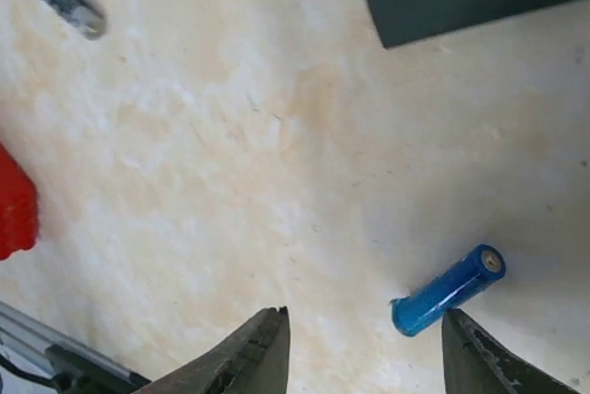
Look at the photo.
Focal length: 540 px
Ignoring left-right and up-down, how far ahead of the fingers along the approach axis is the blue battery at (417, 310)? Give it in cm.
approximately 0.8 cm

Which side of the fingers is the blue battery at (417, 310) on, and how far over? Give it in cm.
right: 1.6 cm

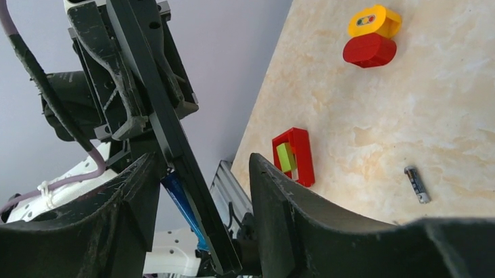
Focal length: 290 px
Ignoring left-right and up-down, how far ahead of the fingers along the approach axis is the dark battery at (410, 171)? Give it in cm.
approximately 8.7 cm

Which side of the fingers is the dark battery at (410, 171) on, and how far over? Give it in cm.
right: 23.5 cm

